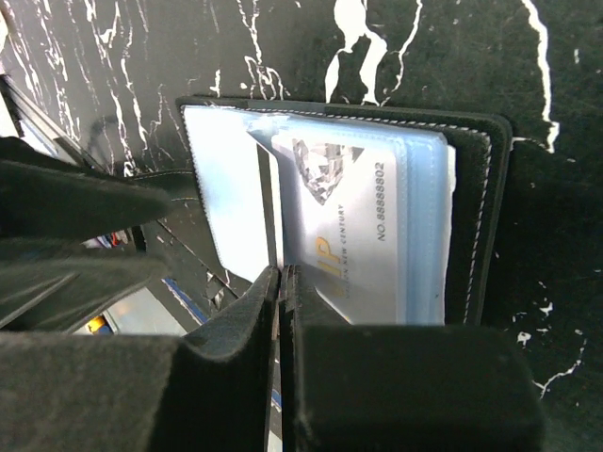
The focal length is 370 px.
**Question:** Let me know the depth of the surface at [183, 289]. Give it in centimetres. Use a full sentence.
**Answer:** From the lens, the surface at [183, 289] is about 33.1 cm away.

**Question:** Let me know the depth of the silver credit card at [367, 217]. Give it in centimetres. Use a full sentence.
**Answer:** From the lens, the silver credit card at [367, 217] is about 11.5 cm away.

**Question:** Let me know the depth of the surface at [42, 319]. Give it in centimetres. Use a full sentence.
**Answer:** From the lens, the surface at [42, 319] is about 15.5 cm away.

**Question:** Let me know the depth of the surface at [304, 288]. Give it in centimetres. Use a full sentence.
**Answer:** From the lens, the surface at [304, 288] is about 11.2 cm away.

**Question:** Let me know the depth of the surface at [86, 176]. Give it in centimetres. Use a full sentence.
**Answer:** From the lens, the surface at [86, 176] is about 15.9 cm away.

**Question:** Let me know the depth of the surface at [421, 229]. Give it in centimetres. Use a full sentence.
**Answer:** From the lens, the surface at [421, 229] is about 10.5 cm away.

